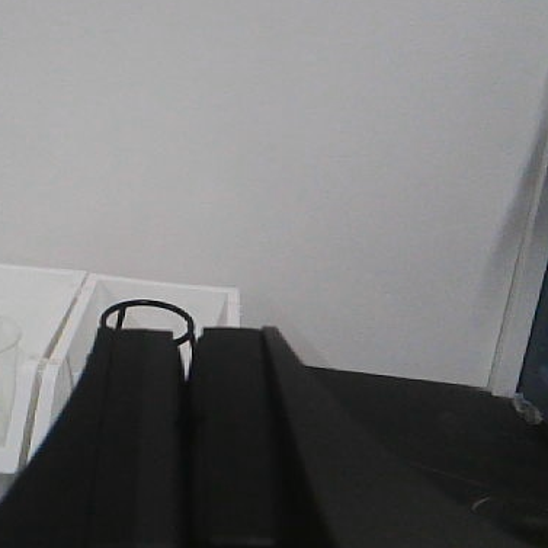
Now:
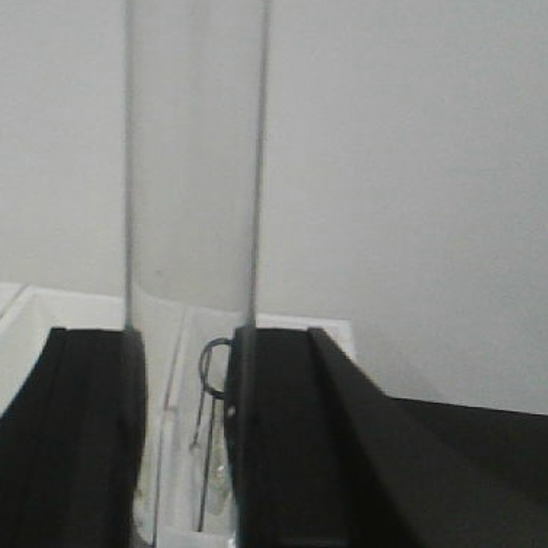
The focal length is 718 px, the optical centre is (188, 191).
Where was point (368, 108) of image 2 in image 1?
[261, 94]
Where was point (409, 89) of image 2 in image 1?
[297, 78]
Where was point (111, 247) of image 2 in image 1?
[25, 219]
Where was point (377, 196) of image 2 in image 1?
[269, 176]
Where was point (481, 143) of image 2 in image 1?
[360, 129]
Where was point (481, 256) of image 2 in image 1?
[361, 232]
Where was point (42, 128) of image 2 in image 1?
out of view
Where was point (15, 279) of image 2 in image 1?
out of view
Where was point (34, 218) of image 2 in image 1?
out of view
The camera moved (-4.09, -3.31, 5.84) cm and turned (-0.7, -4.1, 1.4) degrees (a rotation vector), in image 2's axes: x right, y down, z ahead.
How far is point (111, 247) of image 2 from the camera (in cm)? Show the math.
Match in image 1: (25, 219)
Lens distortion: small
With the camera's turn undone = (25, 219) rotated by (0.7, 4.1, -1.4) degrees = (79, 213)
Parallax in y = 213 - 247 = -34 px
Pixels from centre = 213 - 191 = 22 px
Depth = (focal length × move down - pixels from centre × move ahead) / parallax = (718 × (-3.31) - 22 × 5.84) / (-34) = (-2376.58 - 128.48) / (-34) = -2505.06 / (-34) = 73.7 cm
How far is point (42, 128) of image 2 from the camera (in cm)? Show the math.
Match in image 1: out of view, so can't triangulate
Depth ≈ 70.4 cm
